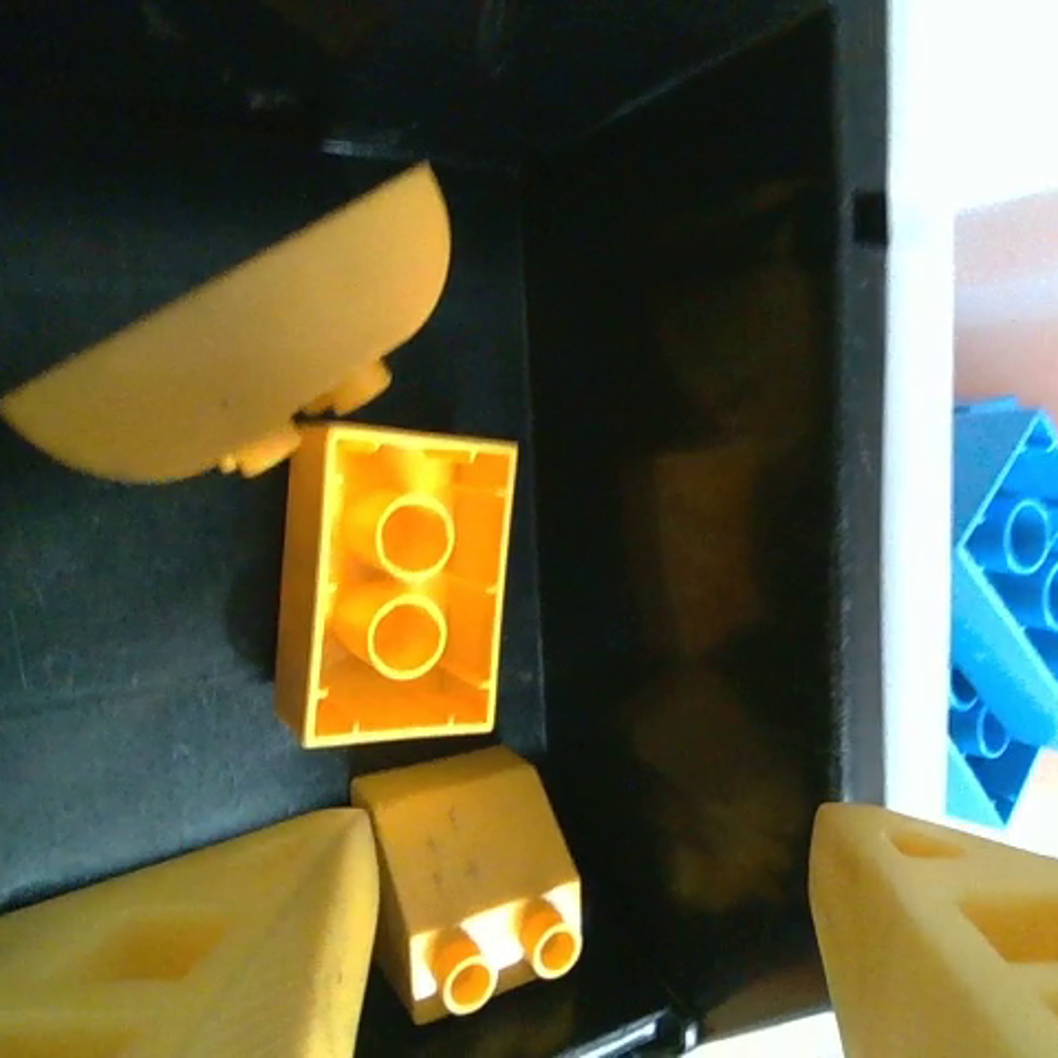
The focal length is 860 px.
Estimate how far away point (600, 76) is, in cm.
12.2
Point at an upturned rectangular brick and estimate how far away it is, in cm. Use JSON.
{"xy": [404, 583], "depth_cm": 13.8}
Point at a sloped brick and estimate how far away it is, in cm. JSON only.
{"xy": [466, 871], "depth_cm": 14.2}
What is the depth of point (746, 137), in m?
0.115
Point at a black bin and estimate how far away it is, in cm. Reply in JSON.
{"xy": [89, 664], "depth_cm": 13.2}
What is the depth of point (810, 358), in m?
0.110
